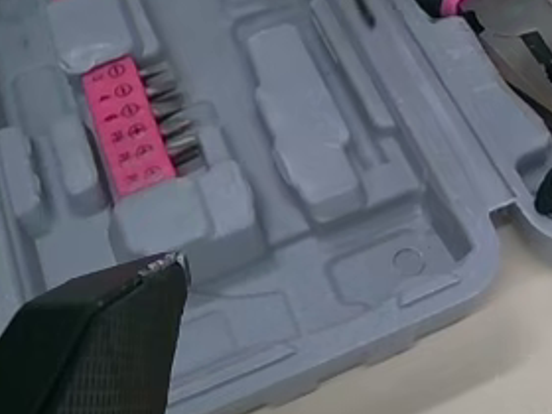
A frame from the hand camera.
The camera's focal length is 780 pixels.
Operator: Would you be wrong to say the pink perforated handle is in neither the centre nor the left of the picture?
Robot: Yes
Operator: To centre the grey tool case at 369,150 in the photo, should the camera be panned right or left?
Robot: Right
